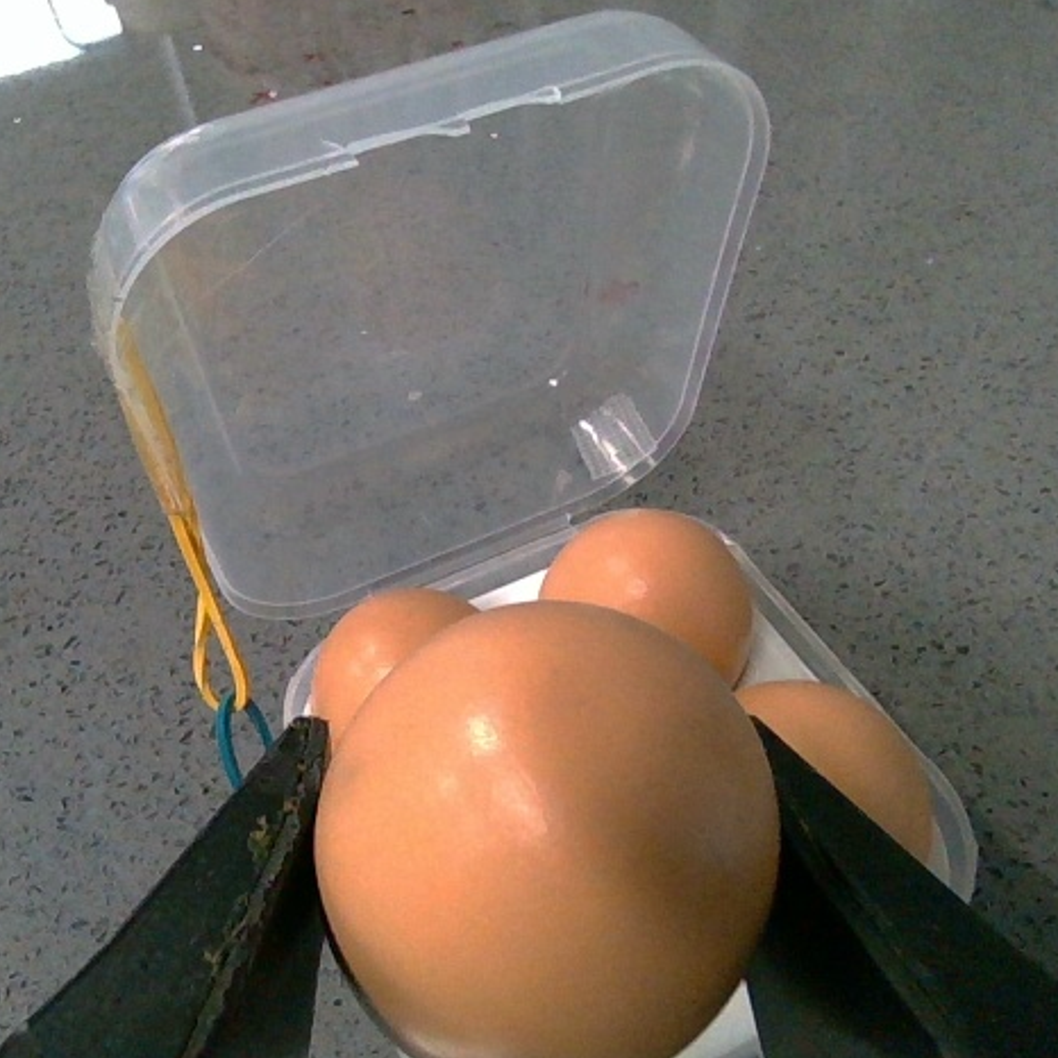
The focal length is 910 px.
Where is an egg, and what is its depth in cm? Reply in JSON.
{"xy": [548, 829], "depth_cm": 6.9}
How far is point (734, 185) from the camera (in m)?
0.140
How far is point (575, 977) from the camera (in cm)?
6.7
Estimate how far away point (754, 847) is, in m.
0.073
